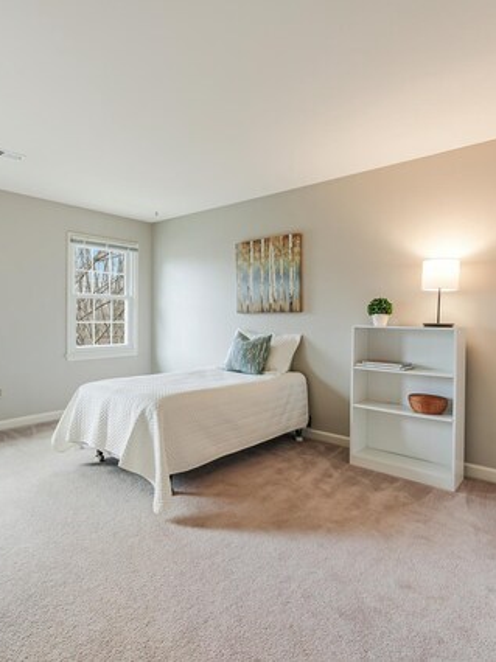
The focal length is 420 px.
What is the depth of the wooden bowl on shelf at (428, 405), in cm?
300.4
